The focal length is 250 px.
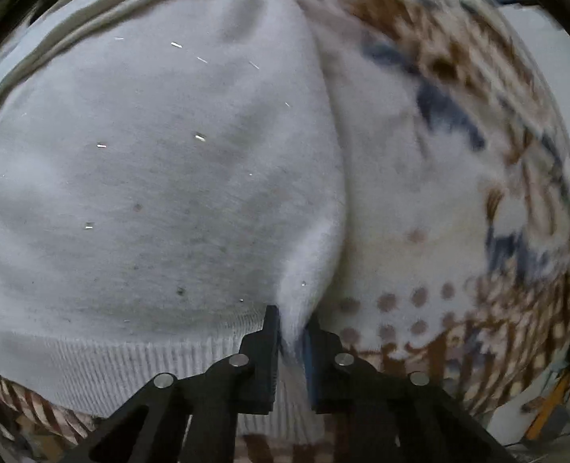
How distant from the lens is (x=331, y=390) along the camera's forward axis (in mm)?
64

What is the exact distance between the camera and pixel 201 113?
0.397 ft

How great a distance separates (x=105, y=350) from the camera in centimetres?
10.4

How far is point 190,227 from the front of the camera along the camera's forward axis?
0.379ft

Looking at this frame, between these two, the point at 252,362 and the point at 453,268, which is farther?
the point at 453,268

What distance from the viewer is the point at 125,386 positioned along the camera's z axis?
0.328 feet

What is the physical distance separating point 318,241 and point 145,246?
0.090 metres

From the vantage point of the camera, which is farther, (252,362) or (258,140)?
(258,140)

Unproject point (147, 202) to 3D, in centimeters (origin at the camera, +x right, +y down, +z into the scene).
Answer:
(-7.3, -1.6, 11.3)

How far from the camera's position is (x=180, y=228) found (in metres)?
0.115

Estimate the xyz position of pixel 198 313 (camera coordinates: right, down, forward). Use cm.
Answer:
(-4.5, 4.2, 11.6)

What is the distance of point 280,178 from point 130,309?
0.362ft

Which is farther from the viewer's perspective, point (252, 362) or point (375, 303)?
point (375, 303)

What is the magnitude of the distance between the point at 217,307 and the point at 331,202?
8.0cm

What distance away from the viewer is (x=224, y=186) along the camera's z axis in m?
0.119

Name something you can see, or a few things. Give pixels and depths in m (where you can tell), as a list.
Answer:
- white knit sweater (159, 185): 0.115 m
- floral blanket (426, 185)

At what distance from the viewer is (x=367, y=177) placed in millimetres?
134

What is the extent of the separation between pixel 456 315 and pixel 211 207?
0.165 m
